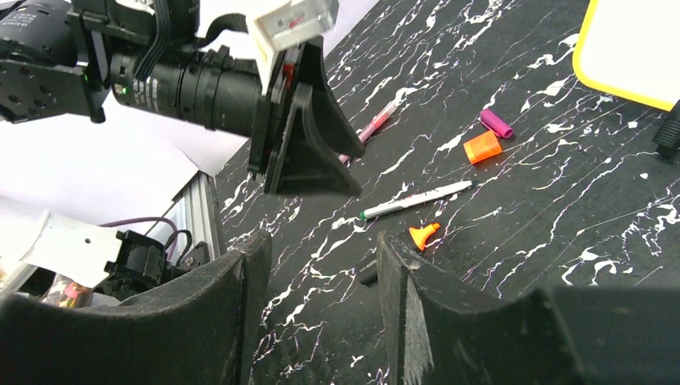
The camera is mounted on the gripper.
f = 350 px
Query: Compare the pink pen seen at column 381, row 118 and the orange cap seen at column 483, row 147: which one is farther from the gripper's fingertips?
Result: pink pen
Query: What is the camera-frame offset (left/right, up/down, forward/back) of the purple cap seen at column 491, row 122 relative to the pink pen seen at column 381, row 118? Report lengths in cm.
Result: right: 9.9 / down: 2.9 / back: 11.3
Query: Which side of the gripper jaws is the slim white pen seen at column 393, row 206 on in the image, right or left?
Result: right
